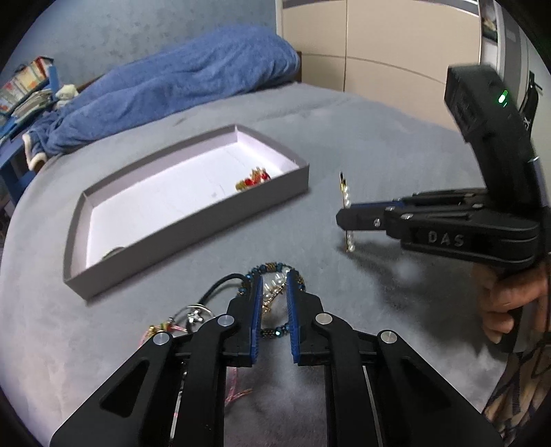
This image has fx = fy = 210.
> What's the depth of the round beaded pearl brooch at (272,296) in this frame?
around 0.158 meters
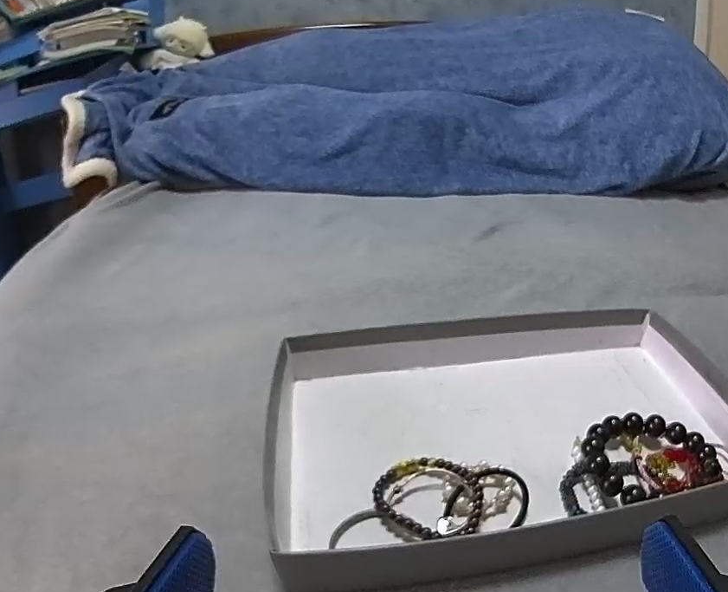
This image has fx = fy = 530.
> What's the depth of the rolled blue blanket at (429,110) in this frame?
around 0.958 meters
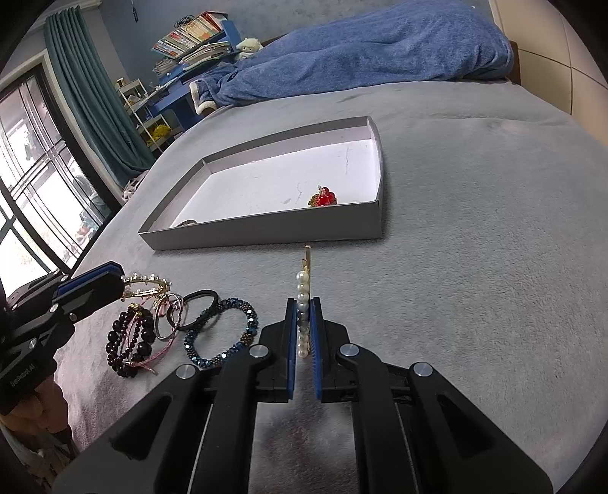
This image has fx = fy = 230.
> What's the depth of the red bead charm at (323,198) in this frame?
around 0.200 meters
